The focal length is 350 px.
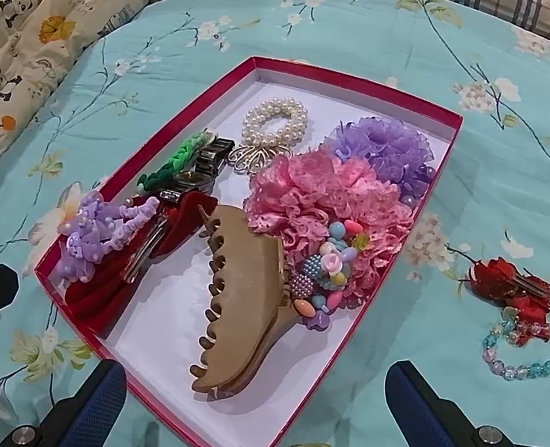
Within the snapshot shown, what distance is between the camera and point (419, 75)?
0.968 ft

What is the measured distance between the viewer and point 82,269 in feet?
0.653

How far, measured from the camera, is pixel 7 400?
16.6 centimetres

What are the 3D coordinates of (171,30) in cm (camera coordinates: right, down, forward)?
(-13.6, -27.2, 41.4)

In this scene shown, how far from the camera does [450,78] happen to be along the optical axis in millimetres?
287

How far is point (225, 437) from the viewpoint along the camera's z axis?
15.8 centimetres

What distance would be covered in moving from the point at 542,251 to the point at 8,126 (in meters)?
0.643

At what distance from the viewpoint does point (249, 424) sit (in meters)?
0.161

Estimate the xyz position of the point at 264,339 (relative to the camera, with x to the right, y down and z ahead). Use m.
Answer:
(-0.005, 0.059, 0.171)

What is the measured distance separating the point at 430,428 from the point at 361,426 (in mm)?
95

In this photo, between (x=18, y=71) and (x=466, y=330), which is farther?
(x=18, y=71)

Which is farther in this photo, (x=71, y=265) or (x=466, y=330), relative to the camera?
(x=71, y=265)

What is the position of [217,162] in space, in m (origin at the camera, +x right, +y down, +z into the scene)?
(-0.044, -0.048, 0.266)

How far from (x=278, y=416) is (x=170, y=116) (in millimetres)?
290

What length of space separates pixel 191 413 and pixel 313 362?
0.243ft

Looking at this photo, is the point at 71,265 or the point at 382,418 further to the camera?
the point at 71,265

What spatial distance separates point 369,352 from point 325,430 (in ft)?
0.160

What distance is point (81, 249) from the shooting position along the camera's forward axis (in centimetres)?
19.8

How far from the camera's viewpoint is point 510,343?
0.546 ft

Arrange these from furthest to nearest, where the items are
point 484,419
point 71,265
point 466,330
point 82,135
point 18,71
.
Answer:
1. point 18,71
2. point 82,135
3. point 71,265
4. point 466,330
5. point 484,419

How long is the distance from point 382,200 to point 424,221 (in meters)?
0.056

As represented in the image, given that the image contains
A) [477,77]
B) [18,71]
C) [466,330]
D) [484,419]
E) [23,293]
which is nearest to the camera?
[484,419]

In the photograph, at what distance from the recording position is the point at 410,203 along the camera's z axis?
0.210 meters
